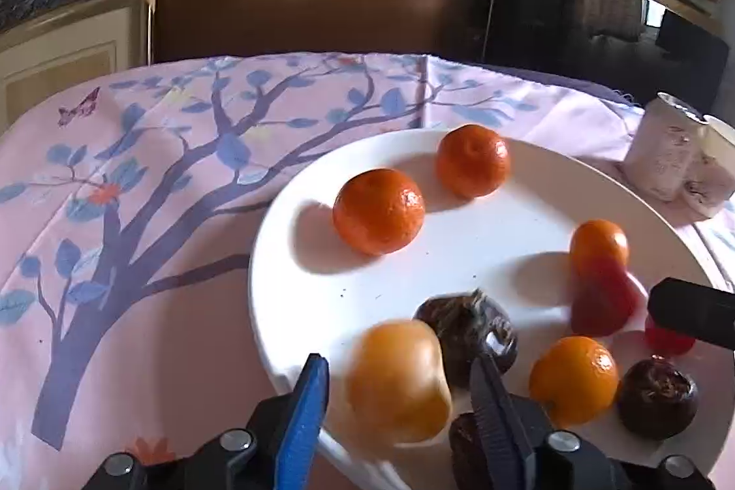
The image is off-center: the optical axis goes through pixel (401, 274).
Query: position of the paper cup wrt camera, x forward, y left, z up, units millimetres?
Result: (263, -300, 97)
